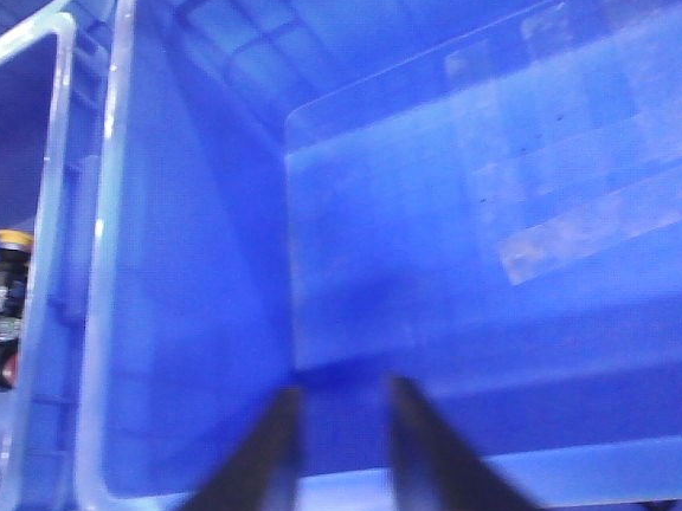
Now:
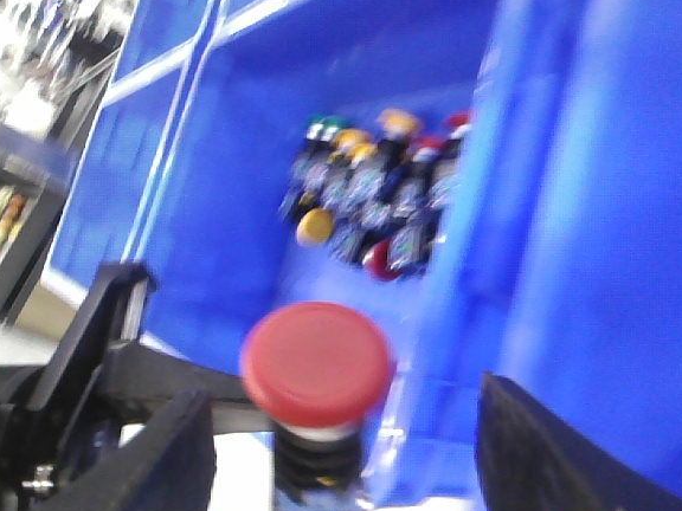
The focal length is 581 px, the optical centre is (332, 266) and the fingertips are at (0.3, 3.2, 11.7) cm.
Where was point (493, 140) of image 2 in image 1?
[59, 200]
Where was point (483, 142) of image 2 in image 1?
[52, 202]
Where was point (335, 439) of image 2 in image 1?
out of view
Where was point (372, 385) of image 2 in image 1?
out of view
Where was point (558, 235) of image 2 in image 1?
[107, 238]
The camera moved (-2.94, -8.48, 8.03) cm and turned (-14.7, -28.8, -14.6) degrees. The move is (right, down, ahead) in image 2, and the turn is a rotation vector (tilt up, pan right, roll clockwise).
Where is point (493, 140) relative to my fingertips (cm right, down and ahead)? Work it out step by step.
Match in image 1: (59, 200)
Lens distortion: small
With the camera's turn undone = (59, 200) rotated by (14.7, 28.8, 14.6) degrees = (403, 23)
Parallax in y = 23 - 140 = -117 px
Pixels from centre = 23 - 266 = -243 px
Depth = (focal length * move down - pixels from centre * move ahead) / parallax = (581 * (-8.48) - (-243) * 8.03) / (-117) = (-4926.88 - (-1951.29)) / (-117) = -2975.59 / (-117) = 25.4 cm
Right of the camera = (x - centre x) * depth / focal length = (493 - 332) * 25.4 / 581 = 7.0 cm
Down from the camera = (y - centre y) * depth / focal length = (140 - 266) * 25.4 / 581 = -5.5 cm
Offset = (right, down, depth) - fingertips = (7.0, -5.5, 25.4) - (0.3, 3.2, 11.7) = (6.7, -8.7, 13.7) cm
Between the fingers? no
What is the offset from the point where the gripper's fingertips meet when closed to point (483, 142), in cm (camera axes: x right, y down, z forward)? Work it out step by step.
Match in image 1: (52, 202)
Lens distortion: small
With the camera's turn undone = (52, 202) rotated by (14.7, 28.8, 14.6) degrees = (397, 24)
Parallax in y = 24 - 142 = -118 px
Pixels from centre = 24 - 266 = -242 px
Depth = (focal length * move down - pixels from centre * move ahead) / parallax = (581 * (-8.48) - (-242) * 8.03) / (-118) = (-4926.88 - (-1943.26)) / (-118) = -2983.62 / (-118) = 25.3 cm
Right of the camera = (x - centre x) * depth / focal length = (483 - 332) * 25.3 / 581 = 6.6 cm
Down from the camera = (y - centre y) * depth / focal length = (142 - 266) * 25.3 / 581 = -5.4 cm
Offset = (right, down, depth) - fingertips = (6.6, -5.4, 25.3) - (0.3, 3.2, 11.7) = (6.3, -8.6, 13.6) cm
Between the fingers? no
